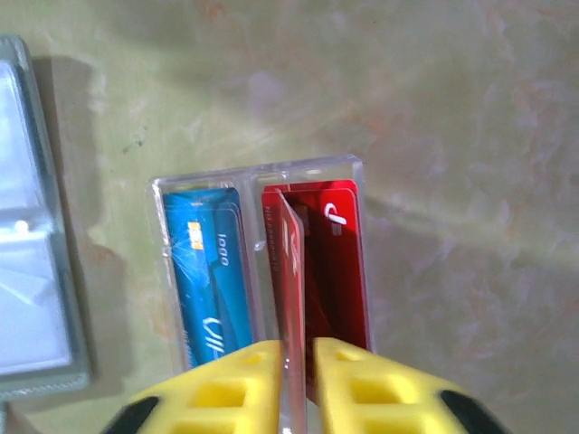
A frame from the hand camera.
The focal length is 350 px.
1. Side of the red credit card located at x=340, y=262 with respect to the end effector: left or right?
right
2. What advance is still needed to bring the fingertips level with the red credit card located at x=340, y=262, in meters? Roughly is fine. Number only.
0.02
